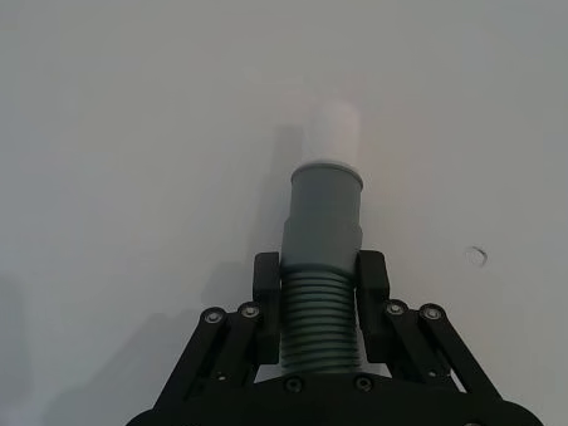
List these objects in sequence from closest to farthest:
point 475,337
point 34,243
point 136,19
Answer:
point 475,337 → point 34,243 → point 136,19

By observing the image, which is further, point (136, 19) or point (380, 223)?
point (136, 19)

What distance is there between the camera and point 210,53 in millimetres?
232

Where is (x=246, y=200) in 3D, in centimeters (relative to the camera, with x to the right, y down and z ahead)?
(-1.4, -0.5, 19.5)

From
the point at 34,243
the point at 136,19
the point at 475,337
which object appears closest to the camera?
the point at 475,337

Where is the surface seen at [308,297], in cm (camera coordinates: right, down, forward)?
(0.7, 2.5, 14.9)

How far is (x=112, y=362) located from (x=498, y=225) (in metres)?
0.145

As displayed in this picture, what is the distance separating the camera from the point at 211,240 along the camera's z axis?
7.44 inches

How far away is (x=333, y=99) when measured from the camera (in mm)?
211

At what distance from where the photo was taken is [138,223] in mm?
196

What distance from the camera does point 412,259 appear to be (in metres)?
0.175

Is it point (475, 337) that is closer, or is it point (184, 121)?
point (475, 337)

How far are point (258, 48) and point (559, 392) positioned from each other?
7.21 inches

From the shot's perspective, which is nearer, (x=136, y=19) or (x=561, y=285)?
(x=561, y=285)

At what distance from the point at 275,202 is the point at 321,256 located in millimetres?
47

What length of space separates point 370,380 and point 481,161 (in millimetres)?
116

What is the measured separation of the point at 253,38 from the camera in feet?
0.765

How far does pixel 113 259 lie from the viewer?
18.9 centimetres

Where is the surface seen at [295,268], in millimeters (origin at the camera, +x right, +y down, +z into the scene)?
(4, 17, 153)

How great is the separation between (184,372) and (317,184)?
7.6 centimetres

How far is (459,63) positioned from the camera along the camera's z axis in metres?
0.212

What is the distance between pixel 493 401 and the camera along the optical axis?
0.329ft

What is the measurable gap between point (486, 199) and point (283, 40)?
0.384 feet
